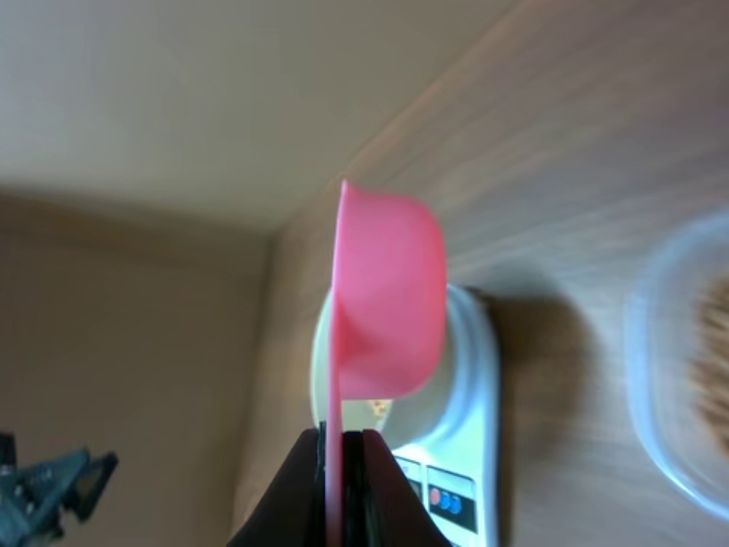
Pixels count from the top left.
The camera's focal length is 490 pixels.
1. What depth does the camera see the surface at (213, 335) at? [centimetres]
about 112.4 centimetres
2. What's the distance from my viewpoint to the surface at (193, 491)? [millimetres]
about 1058 millimetres
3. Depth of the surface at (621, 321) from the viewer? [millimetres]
about 308 millimetres
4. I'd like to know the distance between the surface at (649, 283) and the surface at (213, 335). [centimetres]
about 103.1 centimetres
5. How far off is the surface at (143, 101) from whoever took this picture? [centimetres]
about 67.0 centimetres
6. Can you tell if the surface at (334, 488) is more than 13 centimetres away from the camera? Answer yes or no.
no
